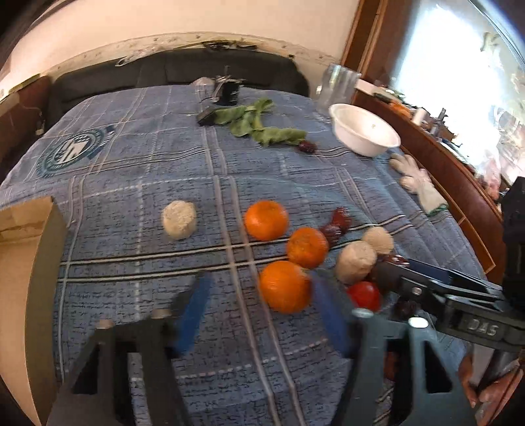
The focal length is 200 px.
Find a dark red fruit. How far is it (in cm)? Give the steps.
Pixel: (341, 219)
Endpoints: (333, 211), (350, 226)
Apparent span = √((350 - 333)² + (226 - 211)²) = 23 px
Real span ≈ 2.1 cm
Depth = focal length × real span / apparent span = 200 × 2.1 / 23 = 18.3 cm
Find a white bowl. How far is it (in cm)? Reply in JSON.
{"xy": [360, 129], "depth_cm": 36.2}
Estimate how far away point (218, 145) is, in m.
0.244
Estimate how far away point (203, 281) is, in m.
0.106
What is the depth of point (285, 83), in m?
1.015
